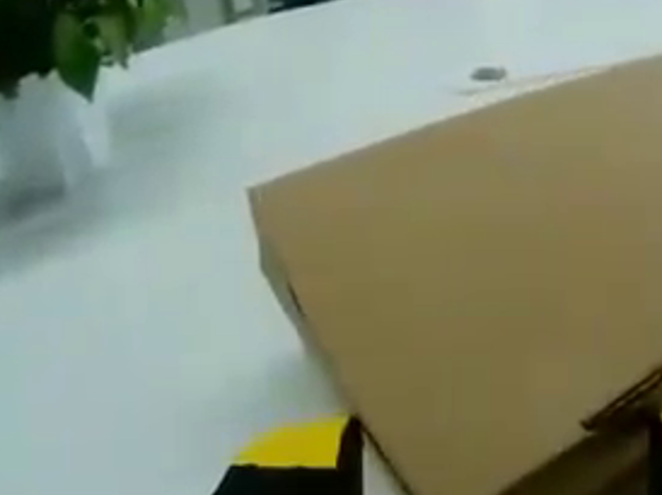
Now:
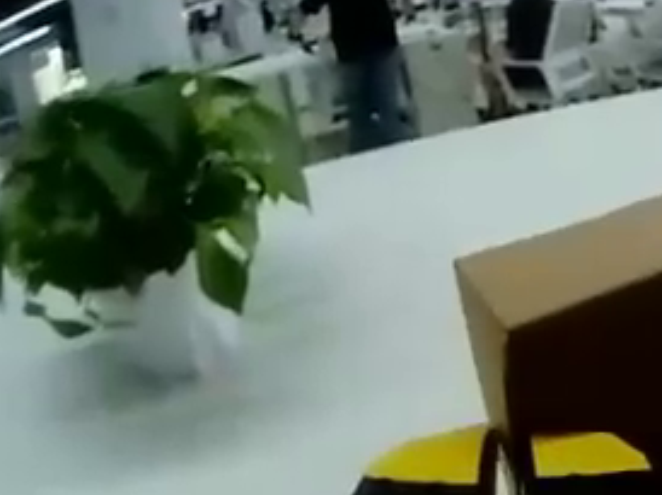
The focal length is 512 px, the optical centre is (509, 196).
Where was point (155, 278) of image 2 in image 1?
[28, 80]
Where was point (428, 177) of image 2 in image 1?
[327, 26]
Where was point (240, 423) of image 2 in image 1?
[89, 225]
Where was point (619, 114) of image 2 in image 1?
out of view
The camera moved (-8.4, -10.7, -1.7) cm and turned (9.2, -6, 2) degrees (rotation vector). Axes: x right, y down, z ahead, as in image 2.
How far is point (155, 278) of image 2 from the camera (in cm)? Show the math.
In image 1: (28, 80)
Lens distortion: too large to triangulate
Depth by eye: about 36.1 cm
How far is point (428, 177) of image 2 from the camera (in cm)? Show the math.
In image 1: (327, 26)
Lens distortion: too large to triangulate
Depth by eye: about 83.5 cm
